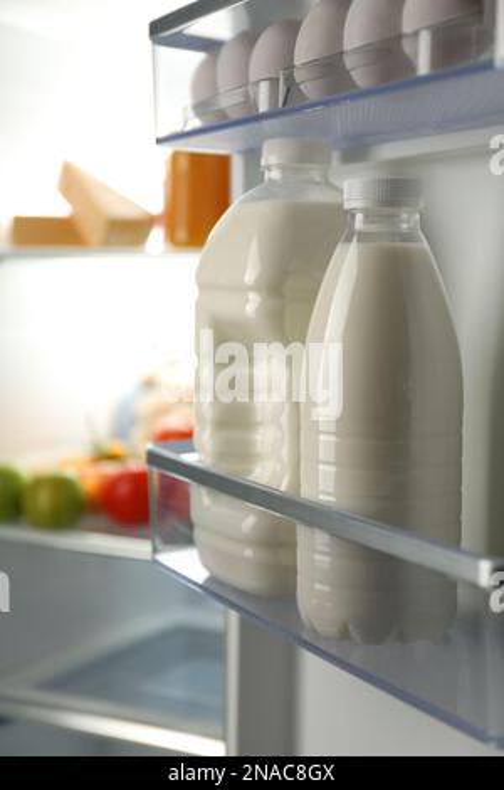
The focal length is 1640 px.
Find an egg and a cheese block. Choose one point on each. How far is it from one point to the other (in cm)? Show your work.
Egg: pixel (273, 59), depth ≈ 106.8 cm
Cheese block: pixel (103, 210), depth ≈ 156.4 cm
Gap in the image plane ≈ 16.1 cm
Depth gap = 156.4 - 106.8 = 49.6 cm
Distance = √(gap in the image plane² + depth gap²) = √(16.1² + 49.6²) = 52.1 cm
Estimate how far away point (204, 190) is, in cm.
149.0
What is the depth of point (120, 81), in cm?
163.0
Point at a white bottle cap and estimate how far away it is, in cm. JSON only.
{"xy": [382, 194], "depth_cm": 101.1}
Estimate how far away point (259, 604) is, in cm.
108.8
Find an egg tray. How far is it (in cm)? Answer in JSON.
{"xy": [346, 71], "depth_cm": 100.9}
